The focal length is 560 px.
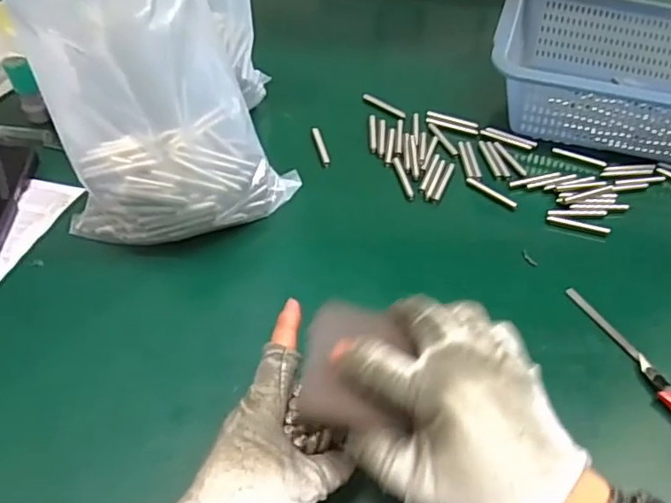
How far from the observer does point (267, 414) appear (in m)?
0.32

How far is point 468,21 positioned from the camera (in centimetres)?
89.5

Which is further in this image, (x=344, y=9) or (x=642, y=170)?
(x=344, y=9)

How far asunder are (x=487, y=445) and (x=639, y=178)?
40.8 centimetres

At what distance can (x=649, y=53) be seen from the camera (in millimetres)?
639

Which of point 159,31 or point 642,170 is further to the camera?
point 642,170

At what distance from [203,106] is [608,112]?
1.452 feet

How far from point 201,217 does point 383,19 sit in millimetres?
576

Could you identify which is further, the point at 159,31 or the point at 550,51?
the point at 550,51

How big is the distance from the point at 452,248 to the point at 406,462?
0.25m

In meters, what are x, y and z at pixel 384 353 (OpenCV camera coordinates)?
(0.027, 0.054, 0.296)

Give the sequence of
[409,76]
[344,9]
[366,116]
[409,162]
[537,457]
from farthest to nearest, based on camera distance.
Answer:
1. [344,9]
2. [409,76]
3. [366,116]
4. [409,162]
5. [537,457]

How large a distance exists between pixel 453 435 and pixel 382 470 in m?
0.04

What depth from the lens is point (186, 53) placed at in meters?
0.39

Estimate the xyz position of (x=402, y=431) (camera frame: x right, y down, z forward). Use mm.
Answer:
(35, 90, 279)

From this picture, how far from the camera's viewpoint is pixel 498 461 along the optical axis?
0.818 feet

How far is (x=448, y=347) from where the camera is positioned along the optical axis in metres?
0.29

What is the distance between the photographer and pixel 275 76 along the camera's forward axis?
696mm

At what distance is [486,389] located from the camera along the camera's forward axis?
26.6 centimetres

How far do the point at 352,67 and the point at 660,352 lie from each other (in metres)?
0.50

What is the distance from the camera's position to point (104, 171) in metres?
0.48

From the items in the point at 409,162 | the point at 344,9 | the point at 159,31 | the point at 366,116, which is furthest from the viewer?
the point at 344,9

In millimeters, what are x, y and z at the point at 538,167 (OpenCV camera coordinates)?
(211, -88, 551)
